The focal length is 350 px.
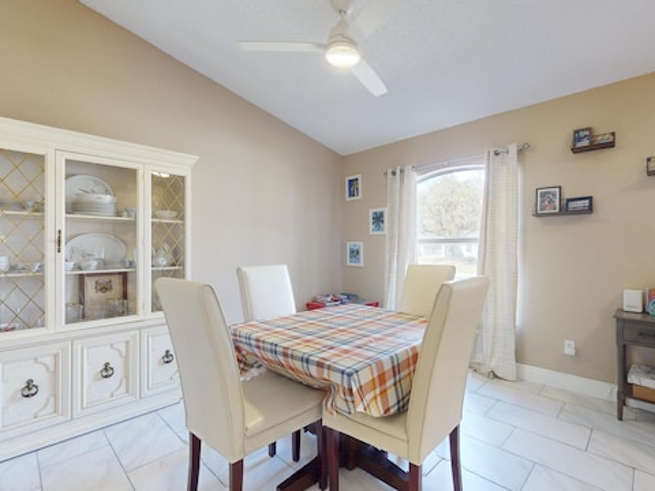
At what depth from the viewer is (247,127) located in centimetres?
364

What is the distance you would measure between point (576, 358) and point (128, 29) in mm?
4467

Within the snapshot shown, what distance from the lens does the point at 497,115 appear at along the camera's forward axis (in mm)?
3014

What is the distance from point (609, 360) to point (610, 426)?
1.75 ft

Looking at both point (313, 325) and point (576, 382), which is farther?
point (576, 382)

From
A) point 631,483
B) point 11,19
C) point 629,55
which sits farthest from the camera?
point 11,19

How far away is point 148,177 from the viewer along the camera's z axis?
8.97 feet

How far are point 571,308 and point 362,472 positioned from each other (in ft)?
6.83

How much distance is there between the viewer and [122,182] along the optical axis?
272 centimetres

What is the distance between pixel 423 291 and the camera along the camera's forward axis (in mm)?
2448

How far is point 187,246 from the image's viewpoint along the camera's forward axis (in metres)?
2.94

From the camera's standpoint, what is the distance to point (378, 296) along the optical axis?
13.4ft

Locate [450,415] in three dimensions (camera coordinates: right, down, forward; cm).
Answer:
(56, 77, 151)

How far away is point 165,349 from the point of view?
2.79 metres

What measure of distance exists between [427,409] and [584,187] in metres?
2.33

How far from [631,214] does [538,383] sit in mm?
1556

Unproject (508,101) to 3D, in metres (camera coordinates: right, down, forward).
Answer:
(1.57, -1.24, 2.82)

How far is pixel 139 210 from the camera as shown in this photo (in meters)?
2.71

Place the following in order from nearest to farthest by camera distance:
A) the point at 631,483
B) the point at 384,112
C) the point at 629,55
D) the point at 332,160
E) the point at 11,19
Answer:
1. the point at 631,483
2. the point at 629,55
3. the point at 11,19
4. the point at 384,112
5. the point at 332,160

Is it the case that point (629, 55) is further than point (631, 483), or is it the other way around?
point (629, 55)

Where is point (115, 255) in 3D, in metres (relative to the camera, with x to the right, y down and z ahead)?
(-1.55, 0.08, 2.78)

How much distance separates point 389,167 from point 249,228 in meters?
1.71

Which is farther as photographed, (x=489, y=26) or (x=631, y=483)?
(x=489, y=26)
